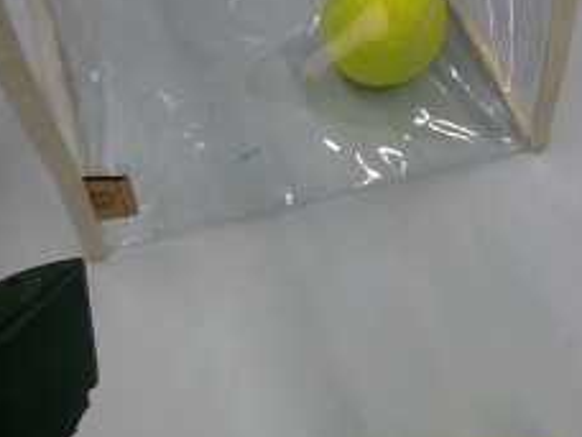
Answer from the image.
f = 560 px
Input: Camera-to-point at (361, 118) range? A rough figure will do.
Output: Close to 12 inches.
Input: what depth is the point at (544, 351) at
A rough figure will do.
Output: The depth is 10 inches.
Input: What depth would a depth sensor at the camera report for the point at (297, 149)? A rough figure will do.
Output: Around 12 inches.
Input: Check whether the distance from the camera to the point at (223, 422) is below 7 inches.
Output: no
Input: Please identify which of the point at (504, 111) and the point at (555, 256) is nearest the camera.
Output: The point at (555, 256), by the look of it.
